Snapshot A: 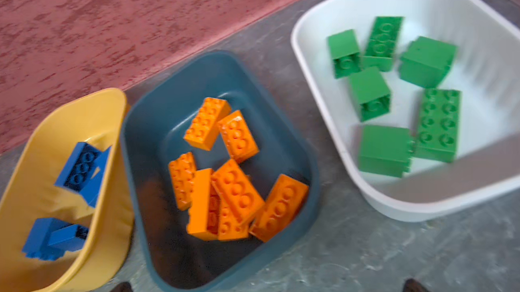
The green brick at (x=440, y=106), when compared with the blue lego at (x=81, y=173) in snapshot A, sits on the right.
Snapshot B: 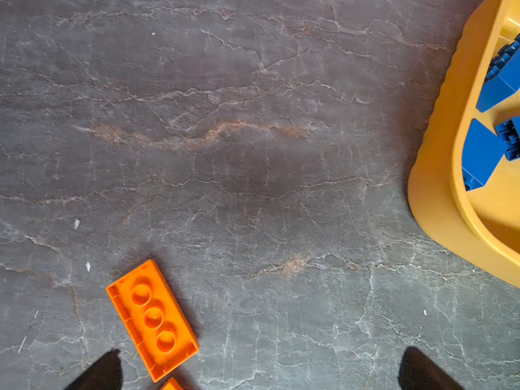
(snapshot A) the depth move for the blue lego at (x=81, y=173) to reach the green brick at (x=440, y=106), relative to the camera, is closer
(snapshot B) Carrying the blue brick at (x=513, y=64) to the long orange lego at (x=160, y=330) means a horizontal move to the left in the frame.
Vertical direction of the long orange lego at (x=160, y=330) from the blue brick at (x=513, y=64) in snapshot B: down
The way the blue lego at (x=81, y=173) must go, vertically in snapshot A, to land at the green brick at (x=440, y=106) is up.
